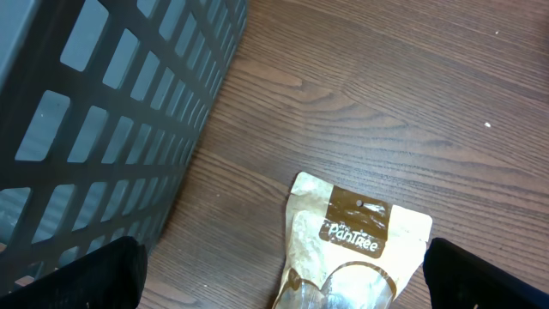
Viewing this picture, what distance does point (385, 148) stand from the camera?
1.068 feet

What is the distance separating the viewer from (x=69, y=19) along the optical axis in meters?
0.09

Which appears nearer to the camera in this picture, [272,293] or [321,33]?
[272,293]

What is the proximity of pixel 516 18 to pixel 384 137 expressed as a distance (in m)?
0.22

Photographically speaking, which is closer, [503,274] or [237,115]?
[503,274]

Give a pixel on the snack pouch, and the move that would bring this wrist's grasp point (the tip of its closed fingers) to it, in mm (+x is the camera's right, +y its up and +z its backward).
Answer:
[355,240], offset (87, -58, -205)

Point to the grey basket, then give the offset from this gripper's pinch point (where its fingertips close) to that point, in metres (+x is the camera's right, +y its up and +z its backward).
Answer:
(103, 102), offset (-0.077, 0.058, -0.030)

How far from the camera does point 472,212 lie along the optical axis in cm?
31.6

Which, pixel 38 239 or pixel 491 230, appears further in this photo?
pixel 491 230

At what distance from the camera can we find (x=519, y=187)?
1.036 feet

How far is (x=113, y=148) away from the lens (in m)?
0.15

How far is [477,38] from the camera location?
0.33 m

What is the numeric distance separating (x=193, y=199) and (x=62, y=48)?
9.97 inches

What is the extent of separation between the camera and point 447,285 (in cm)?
7.9

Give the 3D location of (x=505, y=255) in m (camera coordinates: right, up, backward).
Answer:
(0.259, -0.113, -0.310)

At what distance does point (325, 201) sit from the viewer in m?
0.31

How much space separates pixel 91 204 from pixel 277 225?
0.691 feet

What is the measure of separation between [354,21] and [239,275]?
334 mm

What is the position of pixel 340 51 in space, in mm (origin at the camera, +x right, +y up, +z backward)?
(79, 127, -337)
